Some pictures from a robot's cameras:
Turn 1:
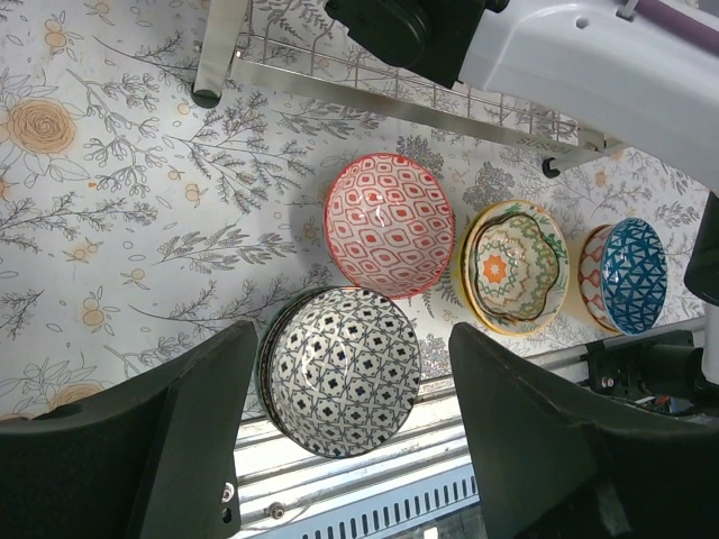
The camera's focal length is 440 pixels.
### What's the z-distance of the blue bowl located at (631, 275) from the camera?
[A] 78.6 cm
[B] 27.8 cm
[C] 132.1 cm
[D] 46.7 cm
[D] 46.7 cm

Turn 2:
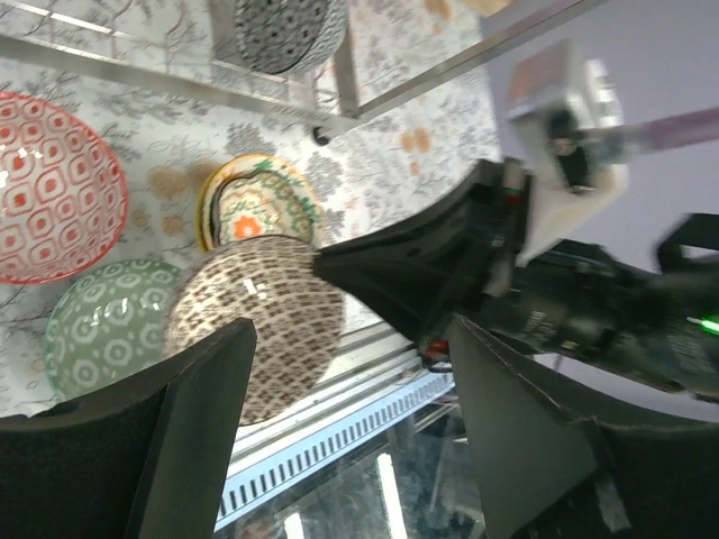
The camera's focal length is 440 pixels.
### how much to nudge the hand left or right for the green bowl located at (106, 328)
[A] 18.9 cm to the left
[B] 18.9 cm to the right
[A] 18.9 cm to the left

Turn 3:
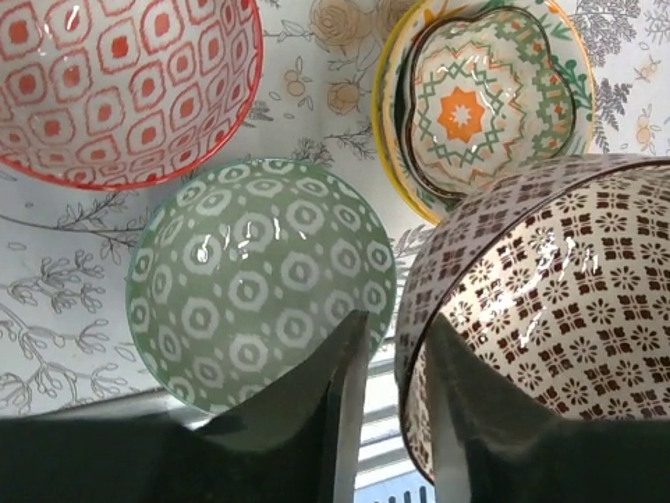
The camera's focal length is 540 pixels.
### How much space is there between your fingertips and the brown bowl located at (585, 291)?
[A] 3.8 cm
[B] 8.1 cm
[B] 8.1 cm

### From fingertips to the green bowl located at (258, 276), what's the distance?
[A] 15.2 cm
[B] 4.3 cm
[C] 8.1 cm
[A] 15.2 cm

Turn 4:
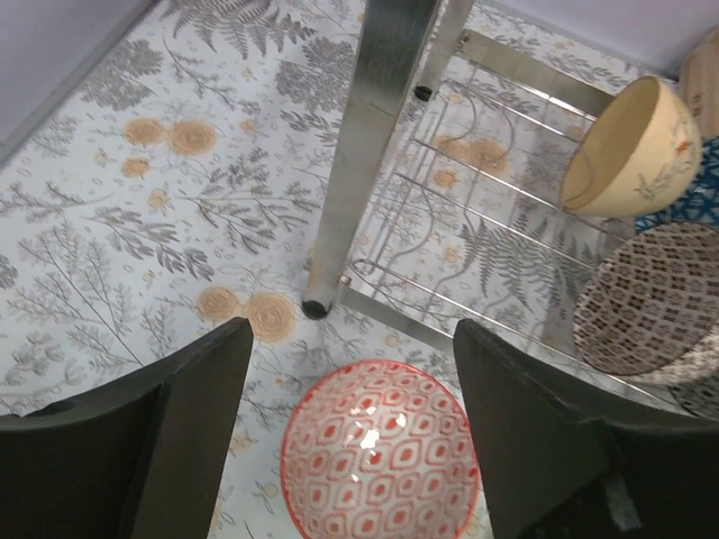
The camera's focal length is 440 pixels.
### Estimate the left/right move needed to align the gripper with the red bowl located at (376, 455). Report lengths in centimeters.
1.4 cm to the right

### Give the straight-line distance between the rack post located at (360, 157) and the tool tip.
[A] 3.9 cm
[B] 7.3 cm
[B] 7.3 cm

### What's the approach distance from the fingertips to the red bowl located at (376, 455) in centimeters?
1.5 cm

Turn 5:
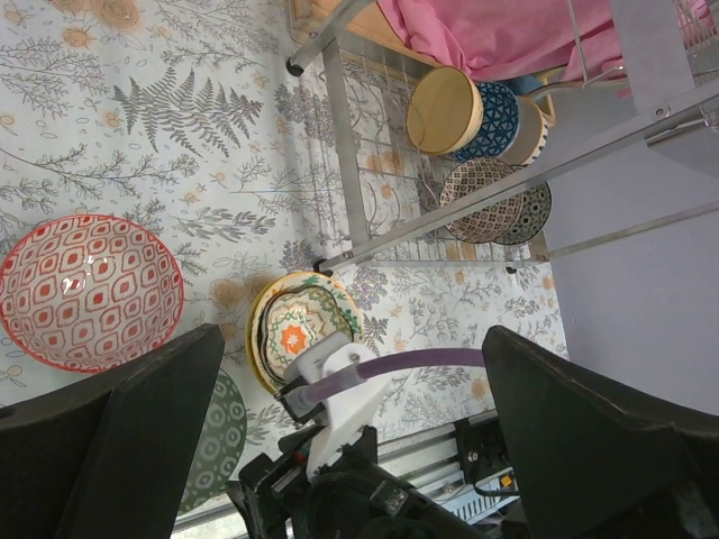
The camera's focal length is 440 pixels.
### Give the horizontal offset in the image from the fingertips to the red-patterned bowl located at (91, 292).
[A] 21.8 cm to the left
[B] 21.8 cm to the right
[A] 21.8 cm to the left

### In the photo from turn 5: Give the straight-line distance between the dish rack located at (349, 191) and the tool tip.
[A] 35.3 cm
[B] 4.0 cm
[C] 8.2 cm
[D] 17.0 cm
[A] 35.3 cm

